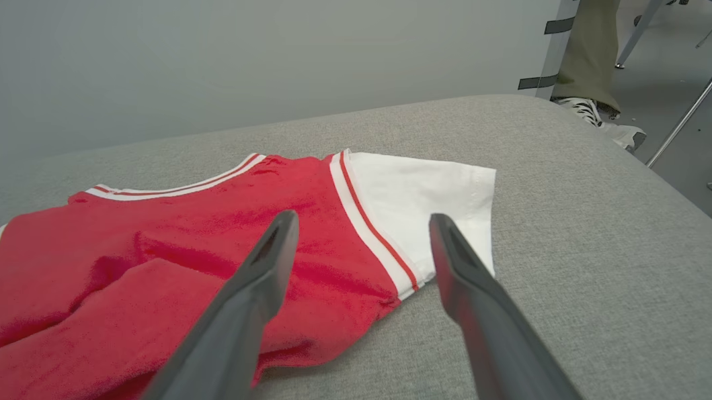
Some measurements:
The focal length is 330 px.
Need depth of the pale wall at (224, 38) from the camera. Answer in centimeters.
47.3 cm

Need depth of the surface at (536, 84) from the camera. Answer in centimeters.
59.0 cm

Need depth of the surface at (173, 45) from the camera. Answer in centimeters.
47.2 cm

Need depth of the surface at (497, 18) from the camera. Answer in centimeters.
51.0 cm

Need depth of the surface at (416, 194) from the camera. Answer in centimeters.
25.7 cm

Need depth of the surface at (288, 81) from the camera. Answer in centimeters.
54.1 cm

